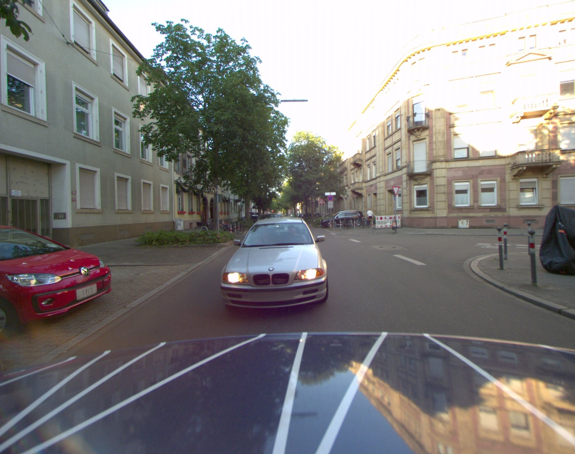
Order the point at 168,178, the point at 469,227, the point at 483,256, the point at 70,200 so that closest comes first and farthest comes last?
the point at 483,256
the point at 70,200
the point at 469,227
the point at 168,178

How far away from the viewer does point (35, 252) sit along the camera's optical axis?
4481 millimetres

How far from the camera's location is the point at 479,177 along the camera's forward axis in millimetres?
15863

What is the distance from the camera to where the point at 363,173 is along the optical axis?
28.4 meters

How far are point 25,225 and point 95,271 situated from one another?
8.72 metres

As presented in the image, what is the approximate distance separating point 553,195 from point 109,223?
27565 millimetres

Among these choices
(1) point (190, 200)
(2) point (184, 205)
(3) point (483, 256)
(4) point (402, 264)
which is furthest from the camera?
(1) point (190, 200)

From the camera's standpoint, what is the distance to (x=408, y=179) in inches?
728

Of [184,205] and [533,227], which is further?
[184,205]

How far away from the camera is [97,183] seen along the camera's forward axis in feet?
41.7

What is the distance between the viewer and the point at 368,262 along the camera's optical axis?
7.38 meters

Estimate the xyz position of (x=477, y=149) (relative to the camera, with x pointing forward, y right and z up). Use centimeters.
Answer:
(1573, 1381, 557)

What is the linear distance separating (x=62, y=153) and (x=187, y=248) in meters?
6.56

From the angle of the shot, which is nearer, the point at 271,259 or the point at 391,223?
the point at 271,259

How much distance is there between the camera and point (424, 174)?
16.6 m

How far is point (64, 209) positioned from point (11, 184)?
1.81 m

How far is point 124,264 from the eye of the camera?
8.50 m

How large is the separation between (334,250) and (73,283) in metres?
8.08

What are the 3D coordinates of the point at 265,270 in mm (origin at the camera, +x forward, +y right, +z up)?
(3764, -319, -676)

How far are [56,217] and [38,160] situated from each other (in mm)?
2506

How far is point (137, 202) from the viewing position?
16.0m

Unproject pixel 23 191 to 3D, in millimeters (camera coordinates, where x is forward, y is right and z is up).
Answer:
(9946, -10126, 1398)

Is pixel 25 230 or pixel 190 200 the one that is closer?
pixel 25 230
